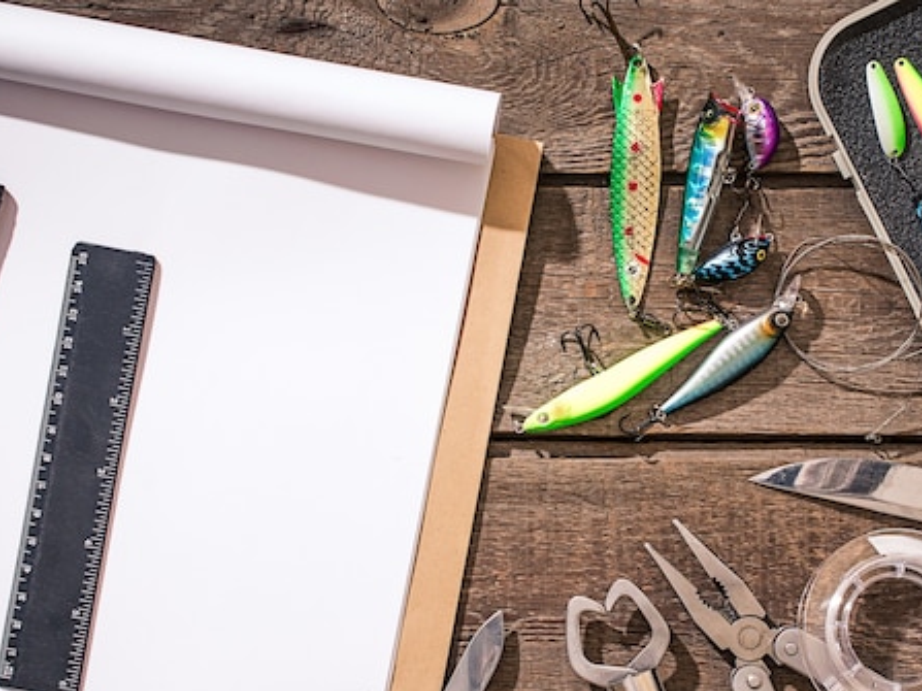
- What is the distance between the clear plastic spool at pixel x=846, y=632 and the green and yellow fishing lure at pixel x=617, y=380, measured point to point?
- 121 millimeters
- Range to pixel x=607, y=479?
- 683 millimeters
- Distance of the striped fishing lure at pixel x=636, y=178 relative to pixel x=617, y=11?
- 64 millimeters
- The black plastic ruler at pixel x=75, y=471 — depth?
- 667 millimeters
